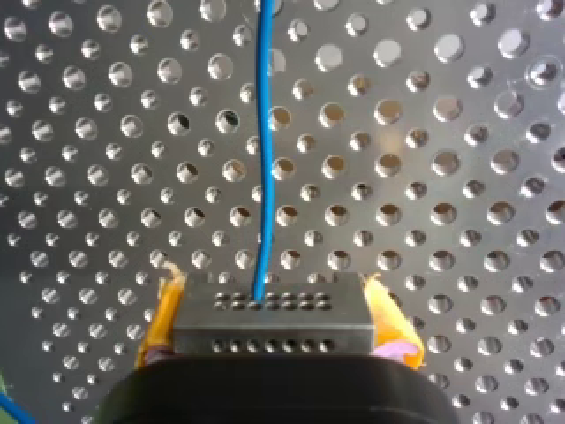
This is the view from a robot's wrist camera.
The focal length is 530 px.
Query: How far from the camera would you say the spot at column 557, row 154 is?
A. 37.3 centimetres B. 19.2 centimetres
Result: B
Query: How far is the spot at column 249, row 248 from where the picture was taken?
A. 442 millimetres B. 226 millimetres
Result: B
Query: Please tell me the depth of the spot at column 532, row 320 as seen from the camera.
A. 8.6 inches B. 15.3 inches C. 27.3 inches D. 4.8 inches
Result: A
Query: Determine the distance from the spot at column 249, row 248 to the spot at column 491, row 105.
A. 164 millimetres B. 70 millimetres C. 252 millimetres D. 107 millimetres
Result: D
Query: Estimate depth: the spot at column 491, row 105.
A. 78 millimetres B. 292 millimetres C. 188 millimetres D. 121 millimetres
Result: C
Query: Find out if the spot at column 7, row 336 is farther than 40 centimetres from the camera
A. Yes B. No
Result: B
